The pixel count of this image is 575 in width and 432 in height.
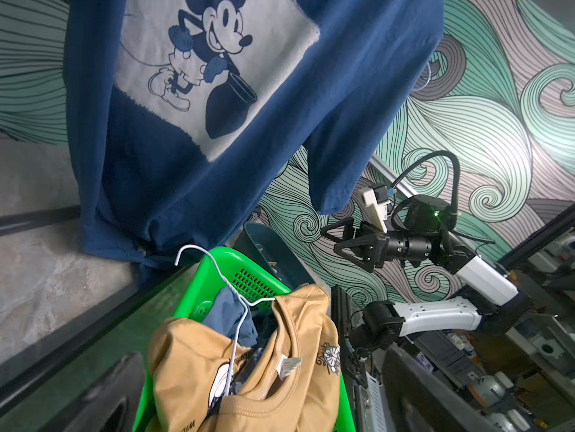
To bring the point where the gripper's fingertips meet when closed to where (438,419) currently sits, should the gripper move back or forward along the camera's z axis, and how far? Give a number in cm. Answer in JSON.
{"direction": "back", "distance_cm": 2.5}

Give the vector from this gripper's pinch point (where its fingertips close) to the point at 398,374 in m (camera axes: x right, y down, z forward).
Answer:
(0.048, -0.001, -0.006)

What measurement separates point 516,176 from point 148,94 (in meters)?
1.008

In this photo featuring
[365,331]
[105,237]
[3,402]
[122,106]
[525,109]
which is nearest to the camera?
[3,402]

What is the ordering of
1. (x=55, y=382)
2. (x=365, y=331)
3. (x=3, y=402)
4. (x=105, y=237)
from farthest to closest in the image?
(x=365, y=331)
(x=105, y=237)
(x=55, y=382)
(x=3, y=402)

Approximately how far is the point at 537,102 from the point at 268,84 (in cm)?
89.1

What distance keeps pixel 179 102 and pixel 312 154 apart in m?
0.198

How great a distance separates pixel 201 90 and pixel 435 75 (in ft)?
2.628

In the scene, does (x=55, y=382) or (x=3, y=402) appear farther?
(x=55, y=382)

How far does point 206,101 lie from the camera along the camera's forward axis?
0.292m

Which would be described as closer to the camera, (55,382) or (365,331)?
(55,382)

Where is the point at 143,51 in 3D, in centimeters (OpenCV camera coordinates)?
(-15.1, -16.0, 24.0)

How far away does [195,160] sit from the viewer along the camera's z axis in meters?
0.310

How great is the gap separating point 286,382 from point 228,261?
0.198m

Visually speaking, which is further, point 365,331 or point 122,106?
point 365,331

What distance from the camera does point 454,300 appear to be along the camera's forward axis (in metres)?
0.660

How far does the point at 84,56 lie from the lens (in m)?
0.206

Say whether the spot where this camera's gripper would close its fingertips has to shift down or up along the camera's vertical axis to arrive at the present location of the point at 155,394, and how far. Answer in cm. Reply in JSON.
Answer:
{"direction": "down", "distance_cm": 7.4}

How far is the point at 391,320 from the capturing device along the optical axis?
0.589 metres

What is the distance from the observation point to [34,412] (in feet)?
0.596

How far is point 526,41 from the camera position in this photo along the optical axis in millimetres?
753

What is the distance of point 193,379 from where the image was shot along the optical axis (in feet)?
0.619

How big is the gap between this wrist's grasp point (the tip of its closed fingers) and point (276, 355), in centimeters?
22.8

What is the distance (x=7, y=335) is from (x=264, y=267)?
0.405m

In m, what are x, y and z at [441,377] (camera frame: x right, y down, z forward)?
(0.518, 0.516, 0.872)

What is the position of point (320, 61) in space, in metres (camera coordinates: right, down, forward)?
(0.037, -0.169, 0.293)

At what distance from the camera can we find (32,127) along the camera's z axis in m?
0.396
